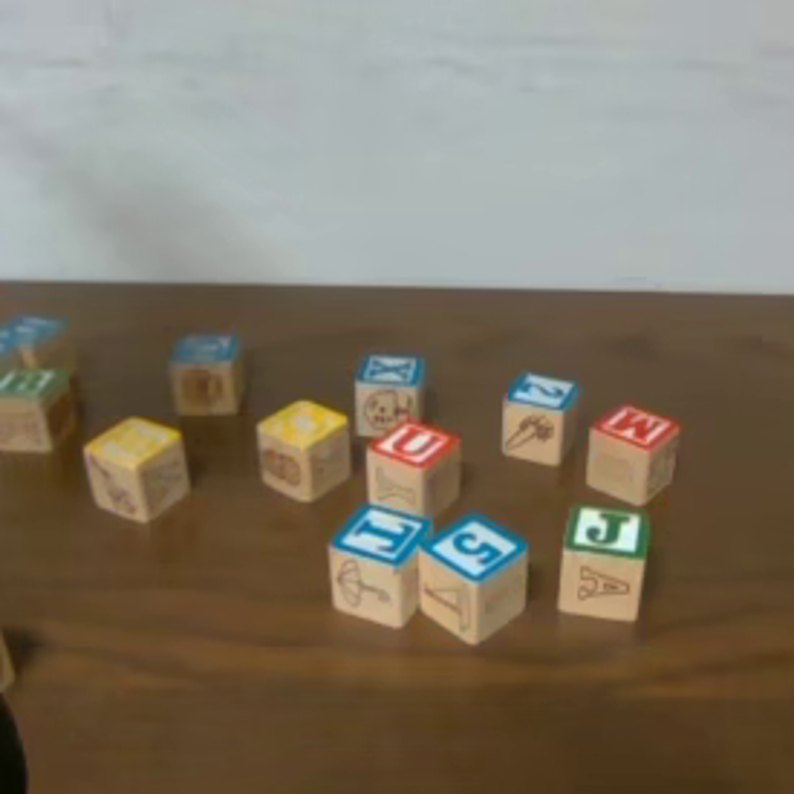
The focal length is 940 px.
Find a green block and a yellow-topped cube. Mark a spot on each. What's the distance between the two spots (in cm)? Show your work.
Green block: pixel (604, 529), depth ~ 35.4 cm
Yellow-topped cube: pixel (301, 437), depth ~ 40.5 cm
Offset across the image ~ 12.8 cm
Depth offset = 40.5 - 35.4 = 5.1 cm
Total distance = sqrt(offset across the image**2 + depth offset**2) = sqrt(12.8**2 + 5.1**2) = 13.8 cm
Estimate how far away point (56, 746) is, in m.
0.301
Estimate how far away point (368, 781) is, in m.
0.293
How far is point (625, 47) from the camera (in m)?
0.554
